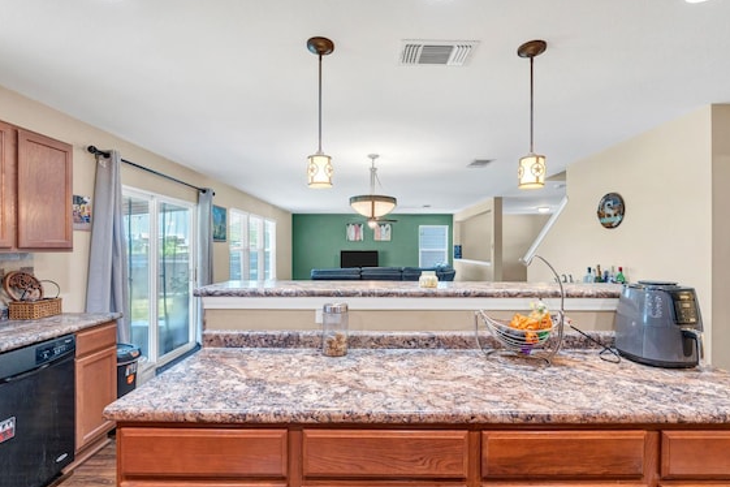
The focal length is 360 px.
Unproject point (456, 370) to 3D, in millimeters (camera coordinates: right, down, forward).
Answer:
(367, 512, 1438)

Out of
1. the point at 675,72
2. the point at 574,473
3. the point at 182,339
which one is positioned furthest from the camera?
the point at 182,339

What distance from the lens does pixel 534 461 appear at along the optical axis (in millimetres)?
1079

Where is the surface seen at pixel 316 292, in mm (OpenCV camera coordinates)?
(-230, 237, 1743)

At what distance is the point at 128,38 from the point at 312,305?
158 cm

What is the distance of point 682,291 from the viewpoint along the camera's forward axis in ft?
4.82

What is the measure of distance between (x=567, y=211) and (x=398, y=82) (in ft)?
9.47

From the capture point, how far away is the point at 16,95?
2472 millimetres

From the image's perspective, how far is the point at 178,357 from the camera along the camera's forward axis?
4.57 m

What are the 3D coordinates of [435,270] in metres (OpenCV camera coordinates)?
(1.34, 0.51, 6.86)

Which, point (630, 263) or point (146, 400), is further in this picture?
point (630, 263)

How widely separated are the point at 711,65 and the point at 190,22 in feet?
8.94

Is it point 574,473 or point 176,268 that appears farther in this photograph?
point 176,268

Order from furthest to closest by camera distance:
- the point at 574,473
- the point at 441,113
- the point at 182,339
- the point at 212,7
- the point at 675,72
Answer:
the point at 182,339 → the point at 441,113 → the point at 675,72 → the point at 212,7 → the point at 574,473

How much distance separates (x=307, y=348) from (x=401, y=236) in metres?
8.43

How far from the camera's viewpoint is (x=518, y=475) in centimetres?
108

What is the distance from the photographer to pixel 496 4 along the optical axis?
5.09 feet

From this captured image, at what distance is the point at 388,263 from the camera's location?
33.0 feet

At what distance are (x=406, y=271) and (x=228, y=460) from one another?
17.8ft

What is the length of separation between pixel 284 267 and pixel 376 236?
10.2 feet

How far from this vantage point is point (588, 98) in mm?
2447

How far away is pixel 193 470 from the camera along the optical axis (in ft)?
3.59

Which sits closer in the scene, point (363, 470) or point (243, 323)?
point (363, 470)
